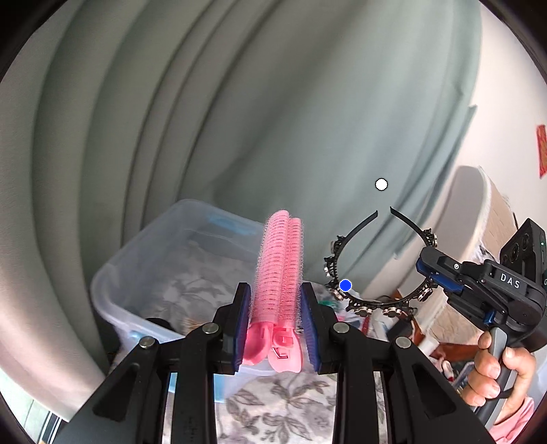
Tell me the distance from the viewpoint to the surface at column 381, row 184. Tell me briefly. About 42.2 cm.
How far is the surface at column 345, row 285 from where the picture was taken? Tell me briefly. That's 57.9 cm.
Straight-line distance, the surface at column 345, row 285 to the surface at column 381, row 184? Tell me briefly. Roughly 31.0 cm.
